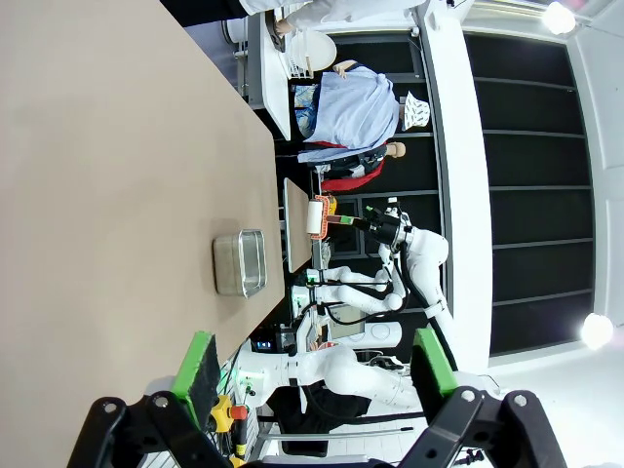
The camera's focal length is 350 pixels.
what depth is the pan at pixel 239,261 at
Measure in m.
0.600 meters
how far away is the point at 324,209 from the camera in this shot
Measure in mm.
1102 millimeters
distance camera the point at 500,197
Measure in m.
4.297 meters
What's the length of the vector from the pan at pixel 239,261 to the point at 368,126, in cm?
171.6 centimeters
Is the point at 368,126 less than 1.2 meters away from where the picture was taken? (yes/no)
no
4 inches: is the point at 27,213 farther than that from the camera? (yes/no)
yes
